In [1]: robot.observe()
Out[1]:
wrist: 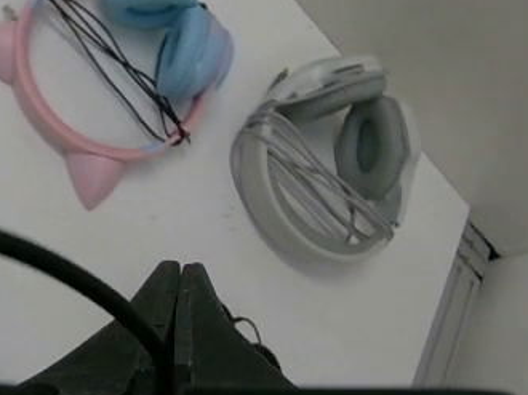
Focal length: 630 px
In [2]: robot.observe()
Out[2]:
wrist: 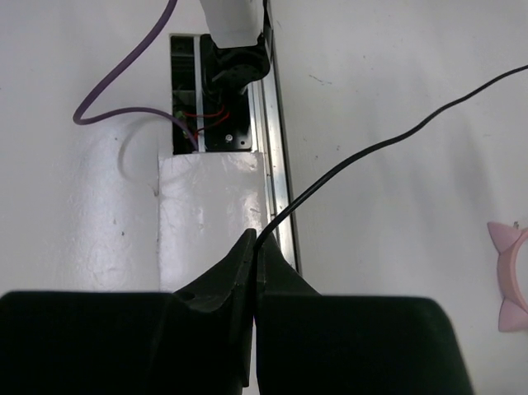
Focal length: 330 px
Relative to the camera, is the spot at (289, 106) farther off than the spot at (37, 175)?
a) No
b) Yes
b
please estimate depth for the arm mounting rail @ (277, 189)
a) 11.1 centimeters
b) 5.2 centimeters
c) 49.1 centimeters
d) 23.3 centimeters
c
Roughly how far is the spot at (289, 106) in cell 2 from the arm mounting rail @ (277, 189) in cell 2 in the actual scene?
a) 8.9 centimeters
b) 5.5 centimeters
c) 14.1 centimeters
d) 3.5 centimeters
c
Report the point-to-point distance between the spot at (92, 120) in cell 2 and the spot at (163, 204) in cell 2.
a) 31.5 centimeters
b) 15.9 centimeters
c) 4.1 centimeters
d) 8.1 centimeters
b
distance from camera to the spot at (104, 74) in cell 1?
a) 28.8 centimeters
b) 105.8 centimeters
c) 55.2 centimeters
c
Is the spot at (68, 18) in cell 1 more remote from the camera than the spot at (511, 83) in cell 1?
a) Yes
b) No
b
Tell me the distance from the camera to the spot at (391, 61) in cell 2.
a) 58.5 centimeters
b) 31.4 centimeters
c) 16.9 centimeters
a
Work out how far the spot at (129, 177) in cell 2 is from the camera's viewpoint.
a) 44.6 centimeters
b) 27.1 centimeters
a
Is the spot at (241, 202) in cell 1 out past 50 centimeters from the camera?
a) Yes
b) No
a
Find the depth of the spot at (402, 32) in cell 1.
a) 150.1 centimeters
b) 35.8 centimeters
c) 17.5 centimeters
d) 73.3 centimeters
d
